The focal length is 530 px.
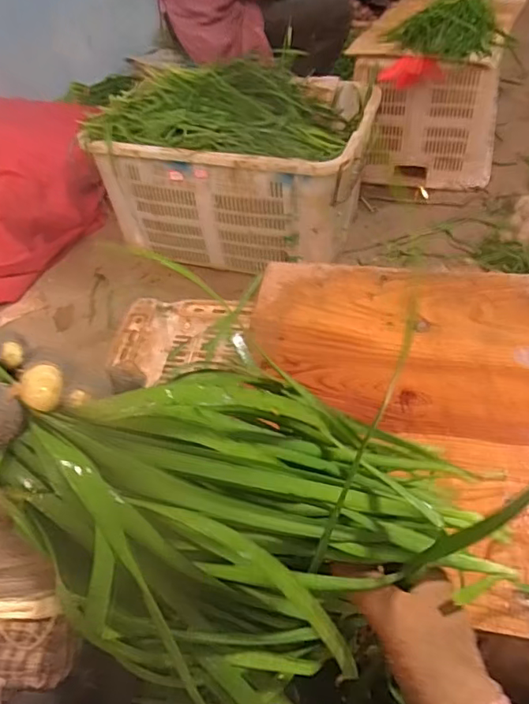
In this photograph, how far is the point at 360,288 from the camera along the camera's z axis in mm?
748

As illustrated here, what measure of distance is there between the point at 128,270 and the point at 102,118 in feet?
1.282

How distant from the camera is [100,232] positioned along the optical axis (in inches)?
63.23

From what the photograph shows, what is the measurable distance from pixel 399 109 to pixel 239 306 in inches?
41.37

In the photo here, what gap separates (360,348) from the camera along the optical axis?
67.4cm

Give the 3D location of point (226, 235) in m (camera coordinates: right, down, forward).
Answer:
(-0.101, -0.308, 1.392)

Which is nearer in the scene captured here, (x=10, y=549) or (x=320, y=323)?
(x=10, y=549)

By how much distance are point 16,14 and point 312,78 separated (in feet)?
5.239

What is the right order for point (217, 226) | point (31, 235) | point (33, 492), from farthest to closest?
1. point (31, 235)
2. point (217, 226)
3. point (33, 492)

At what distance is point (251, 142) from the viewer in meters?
1.270

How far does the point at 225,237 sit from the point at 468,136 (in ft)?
2.790

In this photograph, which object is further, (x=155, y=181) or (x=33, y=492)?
(x=155, y=181)

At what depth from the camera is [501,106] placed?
2.119 m

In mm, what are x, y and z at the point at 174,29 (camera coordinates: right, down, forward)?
(-298, -1074, 1749)

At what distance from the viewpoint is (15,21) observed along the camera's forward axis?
7.305 ft

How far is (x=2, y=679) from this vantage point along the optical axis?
0.227 metres

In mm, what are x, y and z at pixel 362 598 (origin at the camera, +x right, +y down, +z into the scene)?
(55, 140, 300)

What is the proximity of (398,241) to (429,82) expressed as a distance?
0.498 metres

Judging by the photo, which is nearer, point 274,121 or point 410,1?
point 274,121

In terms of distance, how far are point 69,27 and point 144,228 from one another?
1.490 metres

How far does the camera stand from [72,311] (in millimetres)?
1456

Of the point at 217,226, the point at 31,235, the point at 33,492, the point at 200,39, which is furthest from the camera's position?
the point at 200,39

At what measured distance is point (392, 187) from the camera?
168.0 cm
